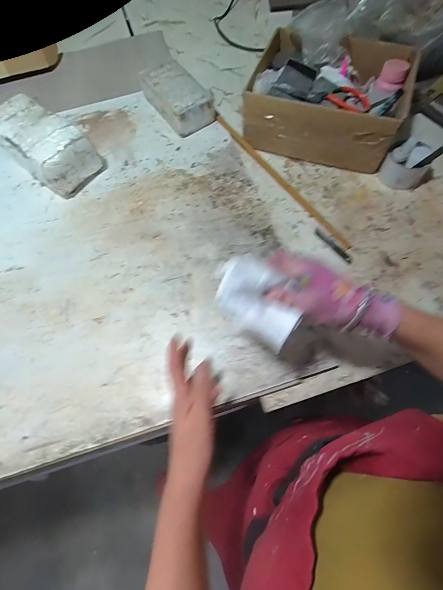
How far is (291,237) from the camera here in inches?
23.28

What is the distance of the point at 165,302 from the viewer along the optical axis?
0.533 meters

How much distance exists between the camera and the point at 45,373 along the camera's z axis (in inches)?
19.13

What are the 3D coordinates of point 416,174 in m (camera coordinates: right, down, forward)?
(0.396, -0.244, 0.583)

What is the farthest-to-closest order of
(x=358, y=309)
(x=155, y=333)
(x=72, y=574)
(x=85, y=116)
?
(x=72, y=574)
(x=85, y=116)
(x=155, y=333)
(x=358, y=309)

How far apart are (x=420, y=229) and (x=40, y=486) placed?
64.07 inches

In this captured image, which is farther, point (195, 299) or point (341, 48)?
point (341, 48)

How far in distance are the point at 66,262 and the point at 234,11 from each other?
102.7 cm

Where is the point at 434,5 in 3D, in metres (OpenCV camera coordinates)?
(0.485, -0.660, 0.655)

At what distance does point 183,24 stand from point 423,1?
0.691 m

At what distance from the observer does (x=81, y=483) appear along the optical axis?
120.9 centimetres

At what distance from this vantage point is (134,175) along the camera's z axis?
67.3 centimetres

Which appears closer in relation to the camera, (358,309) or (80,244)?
(358,309)

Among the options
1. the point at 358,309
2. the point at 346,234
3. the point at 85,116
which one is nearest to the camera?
the point at 358,309

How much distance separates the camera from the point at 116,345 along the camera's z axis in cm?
50.0

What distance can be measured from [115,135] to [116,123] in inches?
1.73

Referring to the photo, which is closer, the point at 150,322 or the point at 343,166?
the point at 150,322

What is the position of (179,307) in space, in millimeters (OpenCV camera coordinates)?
(-76, 24, 525)

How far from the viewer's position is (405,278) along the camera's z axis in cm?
53.2

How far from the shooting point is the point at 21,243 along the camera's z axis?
614mm

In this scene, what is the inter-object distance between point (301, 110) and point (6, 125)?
2.022 ft

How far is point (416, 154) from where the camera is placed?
23.16 inches

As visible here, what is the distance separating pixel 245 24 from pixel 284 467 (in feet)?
4.124
